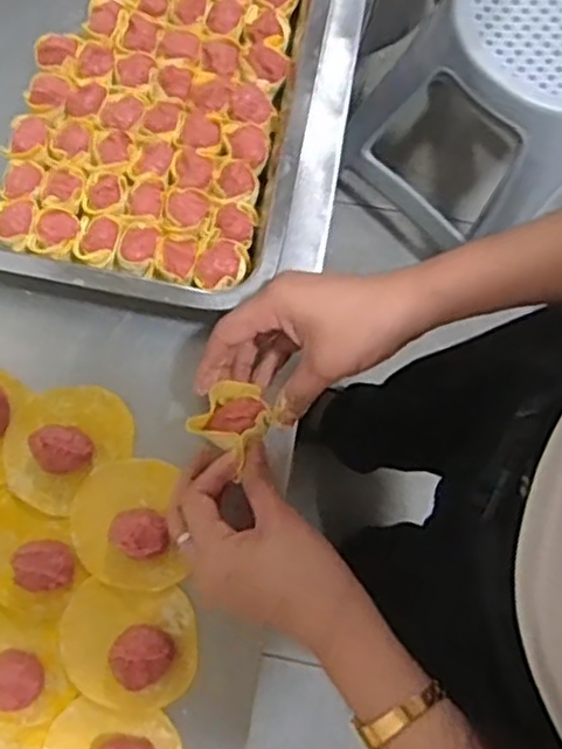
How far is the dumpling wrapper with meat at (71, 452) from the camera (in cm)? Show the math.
Edges: (1, 453), (133, 453)
Physical span ≈ 8.6 cm
Span in pixels = 133 − 1 = 132 px
Focal length ≈ 750 px
Depth = focal length × physical span / span in pixels = 750 × 8.6 / 132 = 48.9 cm
